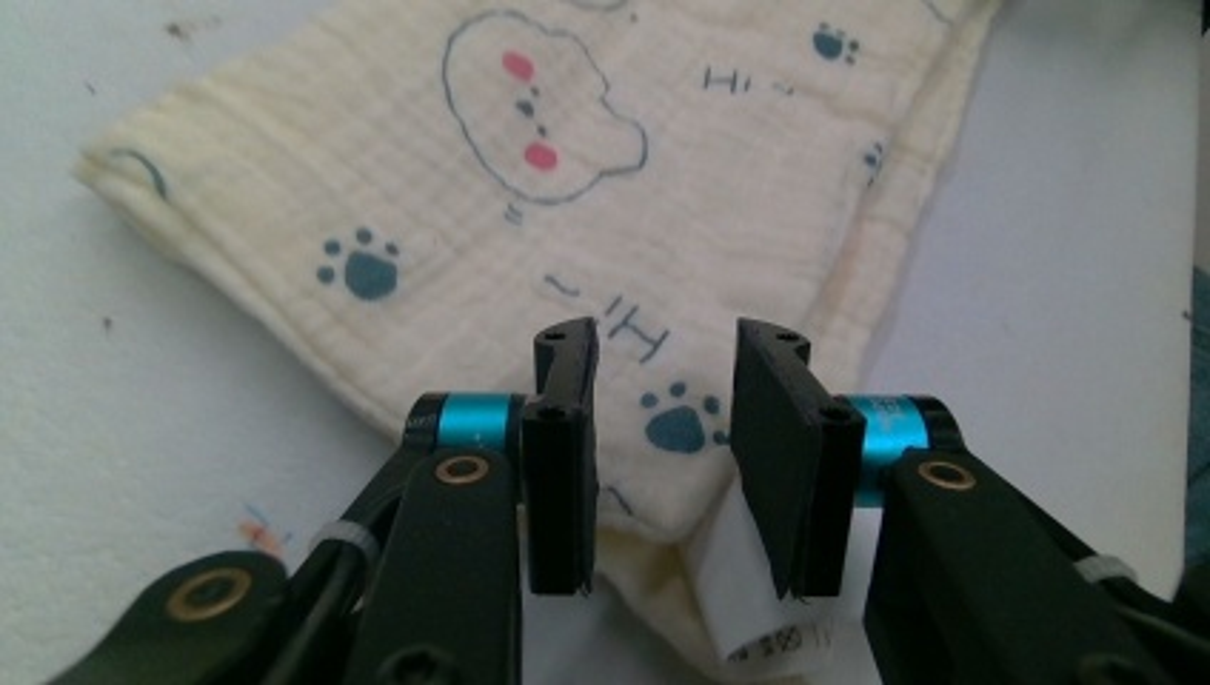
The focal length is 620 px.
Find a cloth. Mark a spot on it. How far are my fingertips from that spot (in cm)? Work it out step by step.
Where the fingertips would meet: at (658, 383), depth ≈ 11.4 cm
Cloth: at (469, 172), depth ≈ 13.2 cm
Forward = object depth - fingertip depth = 13.2 - 11.4 = 1.8 cm
Right of the fingertips ≈ -3.9 cm
Down from the fingertips ≈ -4.4 cm
Straight-line distance = √(forward² + right² + down²) = √(1.8² + (-3.9)² + (-4.4)²) = 6.1 cm
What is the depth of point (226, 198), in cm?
10.2
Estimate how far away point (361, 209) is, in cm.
11.6
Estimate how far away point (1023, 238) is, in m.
0.172
